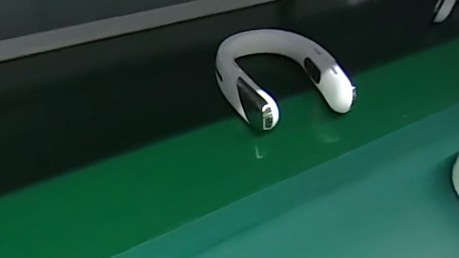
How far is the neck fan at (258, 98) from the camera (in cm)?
65.3
